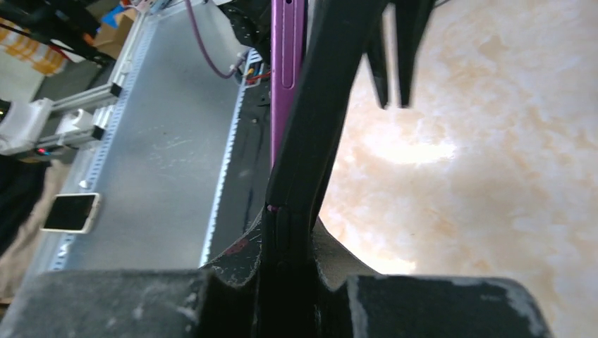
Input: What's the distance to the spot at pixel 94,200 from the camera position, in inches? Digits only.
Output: 23
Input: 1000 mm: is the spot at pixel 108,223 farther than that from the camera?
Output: Nope.
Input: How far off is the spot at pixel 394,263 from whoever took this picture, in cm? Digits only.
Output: 32
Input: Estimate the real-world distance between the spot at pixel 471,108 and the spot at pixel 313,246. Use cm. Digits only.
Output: 34
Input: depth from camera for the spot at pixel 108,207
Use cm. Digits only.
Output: 58
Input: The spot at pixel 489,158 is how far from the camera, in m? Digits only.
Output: 0.32
